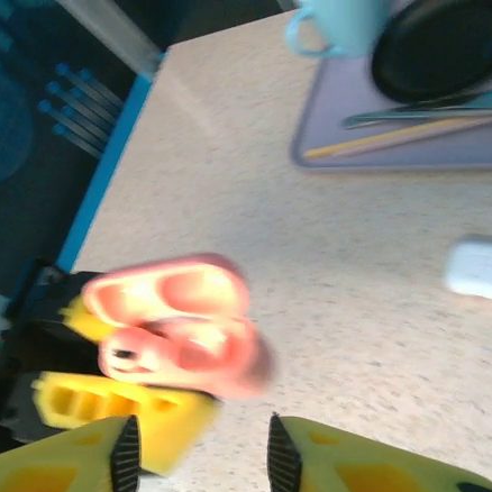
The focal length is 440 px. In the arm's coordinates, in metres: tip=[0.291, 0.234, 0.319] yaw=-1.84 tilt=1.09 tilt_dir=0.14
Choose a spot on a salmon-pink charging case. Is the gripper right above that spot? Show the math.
Salmon-pink charging case: at (184, 334)
Going straight down, the gripper lands at: (470, 483)
Error right in the image ≈ -0.030 m
Error up in the image ≈ 0.038 m
Image right, in the arm's axes = (cos(yaw), sin(yaw)) = (cos(-1.84), sin(-1.84)) = (-0.266, -0.964)
Image up, in the arm's axes = (-sin(yaw), cos(yaw)) = (0.964, -0.266)
Move = error right · image right + error up · image up = -0.030 · (-0.266, -0.964) + 0.038 · (0.964, -0.266) = (0.045, 0.019) m
Goal = tip + move = (0.291, 0.234) + (0.045, 0.019) = (0.336, 0.253) m
Distance to move = √(0.045² + 0.019²) = 0.049 m
Lined up (within 0.02 m)? 0.049 ≥ 0.02, so no
